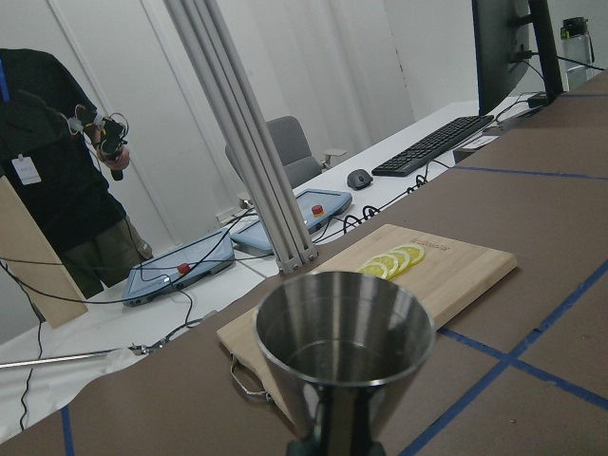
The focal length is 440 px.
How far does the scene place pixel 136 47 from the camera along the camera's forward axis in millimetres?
2338

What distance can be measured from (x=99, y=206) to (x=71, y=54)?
1.18 meters

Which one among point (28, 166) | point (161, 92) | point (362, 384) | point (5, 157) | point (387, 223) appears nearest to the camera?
point (362, 384)

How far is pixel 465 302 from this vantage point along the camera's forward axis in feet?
1.65

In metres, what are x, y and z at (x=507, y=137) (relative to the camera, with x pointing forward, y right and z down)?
(0.955, 0.440, -0.202)

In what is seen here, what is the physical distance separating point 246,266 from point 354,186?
0.43 metres

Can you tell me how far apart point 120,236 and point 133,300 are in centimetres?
51.5

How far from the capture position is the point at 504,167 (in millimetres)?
819

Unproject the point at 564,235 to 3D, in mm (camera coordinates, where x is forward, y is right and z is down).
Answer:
(567, 335, 6)

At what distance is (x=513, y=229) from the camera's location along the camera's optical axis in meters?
0.62

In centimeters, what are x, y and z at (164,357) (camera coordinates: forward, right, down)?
(63.3, -20.0, 18.2)

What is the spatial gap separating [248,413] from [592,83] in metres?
1.14

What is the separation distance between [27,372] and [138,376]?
1.710 feet

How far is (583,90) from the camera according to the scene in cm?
106.2

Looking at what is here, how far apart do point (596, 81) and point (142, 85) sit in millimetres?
2095

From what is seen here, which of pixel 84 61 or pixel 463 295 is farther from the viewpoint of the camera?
pixel 84 61

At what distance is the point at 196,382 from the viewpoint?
0.56 metres

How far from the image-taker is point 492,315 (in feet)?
1.58

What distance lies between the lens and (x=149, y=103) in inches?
94.93

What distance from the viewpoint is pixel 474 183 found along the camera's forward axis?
80.0 centimetres

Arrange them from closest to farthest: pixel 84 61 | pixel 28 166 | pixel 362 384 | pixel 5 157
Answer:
pixel 362 384
pixel 5 157
pixel 28 166
pixel 84 61

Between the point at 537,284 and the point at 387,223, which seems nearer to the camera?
the point at 537,284

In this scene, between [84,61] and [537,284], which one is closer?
[537,284]
